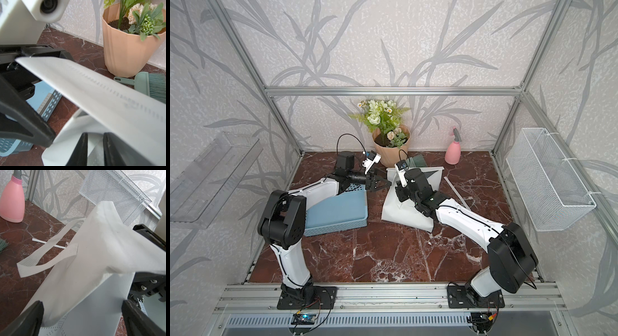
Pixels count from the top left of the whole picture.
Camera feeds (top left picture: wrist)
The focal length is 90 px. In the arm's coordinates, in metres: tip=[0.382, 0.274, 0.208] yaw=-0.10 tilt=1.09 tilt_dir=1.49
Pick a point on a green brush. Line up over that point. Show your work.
Green brush: at (156, 88)
Where the gripper would land: (98, 148)
Error right in the picture ≈ 0.217 m
Error up in the picture ≈ 0.178 m
Picture right, in the arm's axes = (cos(yaw), sin(yaw)) = (cos(-0.10), sin(-0.10)) = (0.995, -0.100)
Picture up, in the arm's axes = (-sin(yaw), cos(yaw)) = (0.100, 0.995)
Move = error right * picture right + error up * picture up = 0.217 * (0.995, -0.100) + 0.178 * (0.100, 0.995) = (0.234, 0.155) m
Target = tip + move = (0.382, 0.274) + (0.234, 0.155) = (0.616, 0.429) m
Length of the move = sqrt(0.234^2 + 0.155^2) = 0.281 m
Lined up before moving (within 0.02 m)? 0.281 >= 0.02, so no
